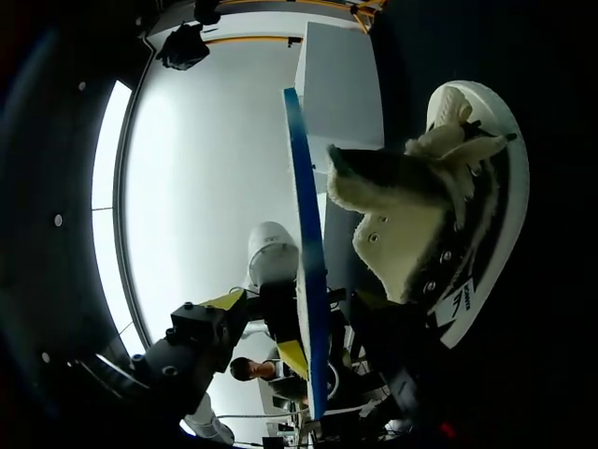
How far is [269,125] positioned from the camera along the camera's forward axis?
1.43 metres

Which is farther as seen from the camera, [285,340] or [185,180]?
[185,180]

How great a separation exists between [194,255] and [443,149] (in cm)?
175.9

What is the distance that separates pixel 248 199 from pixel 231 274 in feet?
2.10

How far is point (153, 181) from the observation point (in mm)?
1389

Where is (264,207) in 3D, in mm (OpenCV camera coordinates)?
(-283, -122, 1520)

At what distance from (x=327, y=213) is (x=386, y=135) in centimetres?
40.0

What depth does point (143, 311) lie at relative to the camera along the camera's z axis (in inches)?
58.46

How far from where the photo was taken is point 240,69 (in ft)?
4.29

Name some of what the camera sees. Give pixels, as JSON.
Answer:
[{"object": "table", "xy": [533, 281]}]

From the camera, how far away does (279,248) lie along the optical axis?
1.012 feet

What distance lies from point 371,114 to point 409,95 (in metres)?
0.09

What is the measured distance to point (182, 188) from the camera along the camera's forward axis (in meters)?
1.43

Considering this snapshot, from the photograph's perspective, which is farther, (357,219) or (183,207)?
(183,207)

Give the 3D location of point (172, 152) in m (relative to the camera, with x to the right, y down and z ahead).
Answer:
(-1.126, -0.610, 1.379)

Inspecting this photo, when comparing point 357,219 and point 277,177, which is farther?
point 277,177

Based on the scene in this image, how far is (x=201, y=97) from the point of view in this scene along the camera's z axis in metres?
1.33

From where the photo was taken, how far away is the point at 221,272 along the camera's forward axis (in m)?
1.54
